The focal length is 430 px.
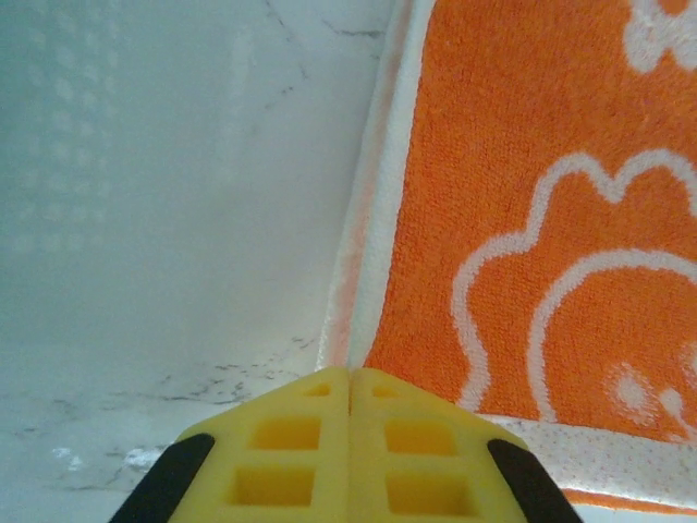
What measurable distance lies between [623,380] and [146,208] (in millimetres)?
151

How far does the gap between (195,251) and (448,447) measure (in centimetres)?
8.1

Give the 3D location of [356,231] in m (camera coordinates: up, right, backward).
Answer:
(0.008, 0.003, -0.123)

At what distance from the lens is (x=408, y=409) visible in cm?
7.4

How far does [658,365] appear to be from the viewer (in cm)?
13.8

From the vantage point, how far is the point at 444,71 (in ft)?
0.402

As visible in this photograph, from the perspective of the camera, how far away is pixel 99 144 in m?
0.107

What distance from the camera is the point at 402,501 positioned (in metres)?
0.060

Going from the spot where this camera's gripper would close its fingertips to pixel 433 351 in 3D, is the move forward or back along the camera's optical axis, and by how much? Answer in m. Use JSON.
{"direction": "forward", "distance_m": 0.025}

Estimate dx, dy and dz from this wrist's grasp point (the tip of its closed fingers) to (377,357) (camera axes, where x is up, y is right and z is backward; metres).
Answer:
(0.003, 0.007, -0.021)

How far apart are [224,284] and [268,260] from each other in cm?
1.4

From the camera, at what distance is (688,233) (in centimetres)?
14.2

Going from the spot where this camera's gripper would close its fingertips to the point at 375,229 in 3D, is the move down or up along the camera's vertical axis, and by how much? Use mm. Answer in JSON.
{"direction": "up", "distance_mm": 38}

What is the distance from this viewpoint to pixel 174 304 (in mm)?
115

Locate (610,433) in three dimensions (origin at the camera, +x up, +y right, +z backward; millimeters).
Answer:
(-53, 80, -128)

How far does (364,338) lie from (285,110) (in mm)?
66

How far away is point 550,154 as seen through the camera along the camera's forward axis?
12.9cm

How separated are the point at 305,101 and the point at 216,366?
7.8cm

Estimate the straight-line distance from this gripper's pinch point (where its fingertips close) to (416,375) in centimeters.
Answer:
3.0

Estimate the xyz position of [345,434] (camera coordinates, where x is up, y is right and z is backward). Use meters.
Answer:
(-0.027, 0.000, -0.067)

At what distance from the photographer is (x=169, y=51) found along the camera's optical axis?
0.109m
